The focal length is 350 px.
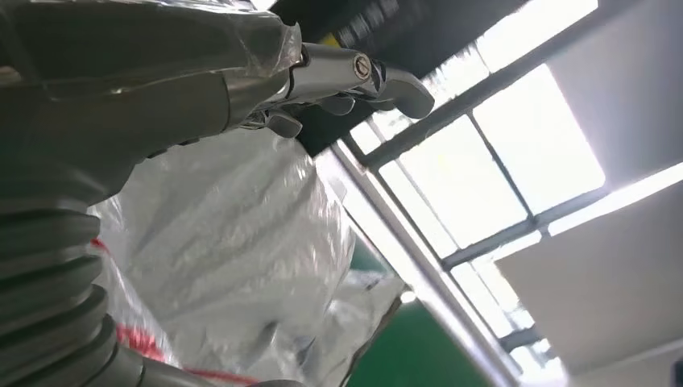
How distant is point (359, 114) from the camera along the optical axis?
0.342 m

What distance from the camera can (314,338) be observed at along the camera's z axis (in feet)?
1.362
